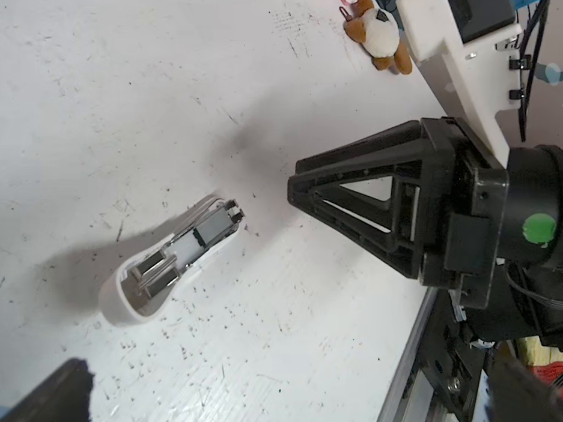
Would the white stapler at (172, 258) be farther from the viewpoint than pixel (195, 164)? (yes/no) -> no
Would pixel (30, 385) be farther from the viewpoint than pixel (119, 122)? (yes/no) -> no
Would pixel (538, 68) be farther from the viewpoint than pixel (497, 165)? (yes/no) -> yes
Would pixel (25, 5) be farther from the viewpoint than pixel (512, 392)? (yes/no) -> yes
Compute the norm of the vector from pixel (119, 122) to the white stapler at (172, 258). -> 8.6 cm
